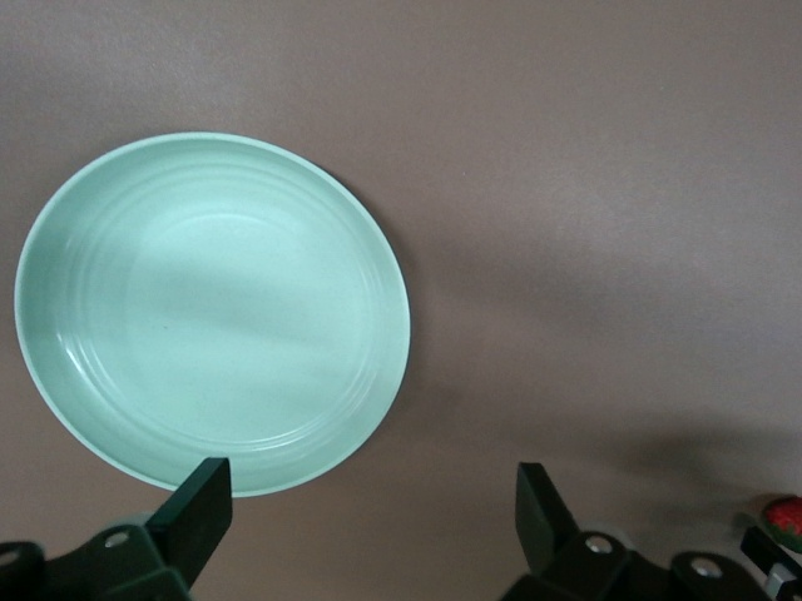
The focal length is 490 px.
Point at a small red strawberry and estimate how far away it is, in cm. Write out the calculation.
Location: (781, 516)
Endpoints: (781, 498), (781, 544)
Size in the image = 544 - 498 = 46 px
Actual size ≈ 3.0 cm
Distance from the camera = focal length · actual size / size in the image = 490 · 3.0 / 46 = 32.0 cm
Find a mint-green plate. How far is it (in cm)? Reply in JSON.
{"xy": [213, 307], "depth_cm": 27.1}
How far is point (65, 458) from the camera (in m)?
0.294
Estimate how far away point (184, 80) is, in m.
0.245
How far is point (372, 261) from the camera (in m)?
0.260
